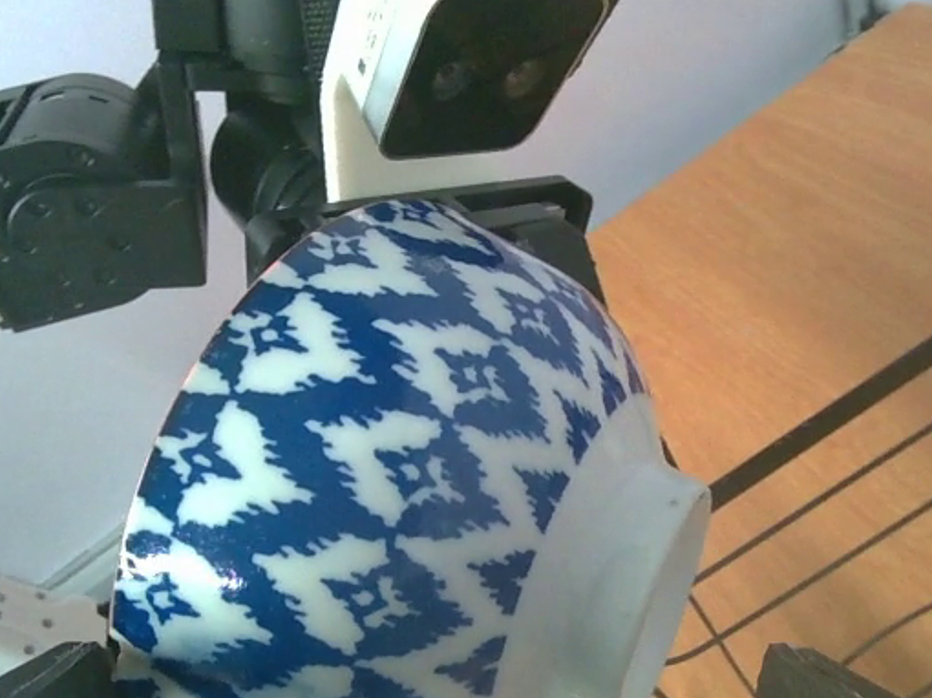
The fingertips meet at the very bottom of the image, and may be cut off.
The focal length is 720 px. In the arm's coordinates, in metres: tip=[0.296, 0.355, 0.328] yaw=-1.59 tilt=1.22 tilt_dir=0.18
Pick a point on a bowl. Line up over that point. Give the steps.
Bowl: at (406, 528)
Where the gripper would land: (439, 686)
Gap right in the picture: about 0.009 m, ignoring height (the point only appears left of the landing spot because of the viewpoint)
Gap up in the picture: about 0.008 m
Picture right, in the arm's axes = (cos(yaw), sin(yaw)) = (cos(-1.59), sin(-1.59)) = (-0.019, -1.000)
Picture up, in the arm's axes = (-sin(yaw), cos(yaw)) = (1.000, -0.019)
Move = gap right * picture right + gap up * picture up = 0.009 * (-0.019, -1.000) + 0.008 * (1.000, -0.019) = (0.008, -0.009) m
Goal = tip + move = (0.296, 0.355) + (0.008, -0.009) = (0.304, 0.346) m
Length of the move = sqrt(0.008^2 + (-0.009)^2) = 0.012 m
Already lined up (within 0.02 m)? 0.012 < 0.02, so yes
